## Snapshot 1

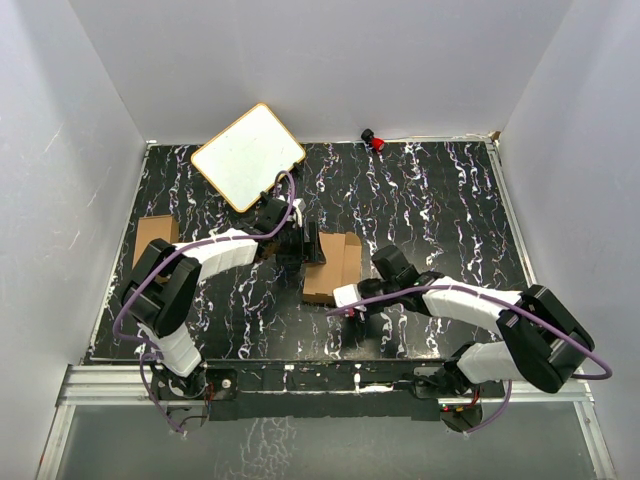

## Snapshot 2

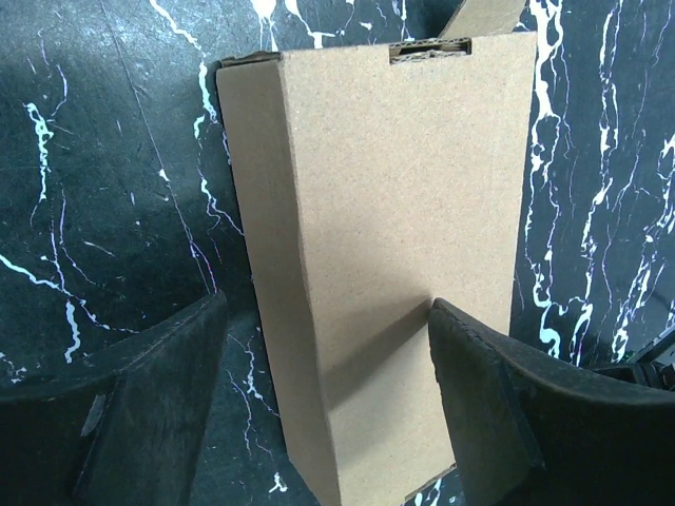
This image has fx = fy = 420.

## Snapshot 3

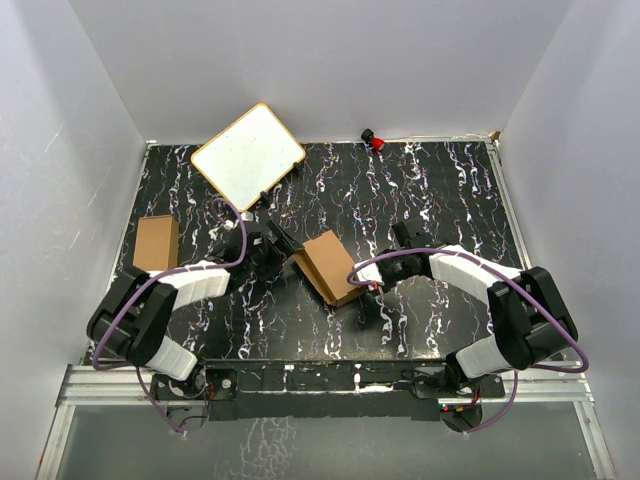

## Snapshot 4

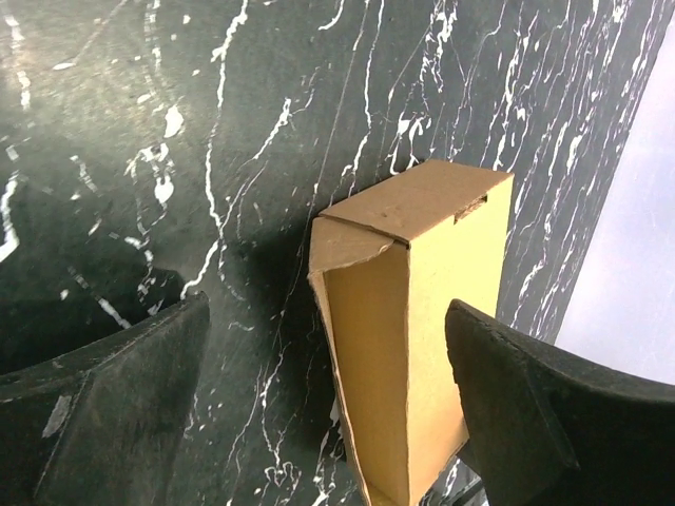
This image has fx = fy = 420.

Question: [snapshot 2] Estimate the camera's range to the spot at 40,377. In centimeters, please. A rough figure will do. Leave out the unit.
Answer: 8

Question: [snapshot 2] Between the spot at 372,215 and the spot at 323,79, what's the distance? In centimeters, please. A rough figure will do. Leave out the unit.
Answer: 4

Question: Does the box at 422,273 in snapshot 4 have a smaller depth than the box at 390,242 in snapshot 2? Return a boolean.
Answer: false

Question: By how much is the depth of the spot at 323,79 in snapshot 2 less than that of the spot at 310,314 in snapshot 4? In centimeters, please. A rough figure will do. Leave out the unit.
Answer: 11

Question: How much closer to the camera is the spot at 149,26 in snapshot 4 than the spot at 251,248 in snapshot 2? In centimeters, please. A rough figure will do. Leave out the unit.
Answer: 4

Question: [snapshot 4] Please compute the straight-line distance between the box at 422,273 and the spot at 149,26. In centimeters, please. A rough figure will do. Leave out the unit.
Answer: 13

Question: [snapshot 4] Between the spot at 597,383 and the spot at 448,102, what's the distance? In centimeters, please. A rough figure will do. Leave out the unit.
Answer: 20

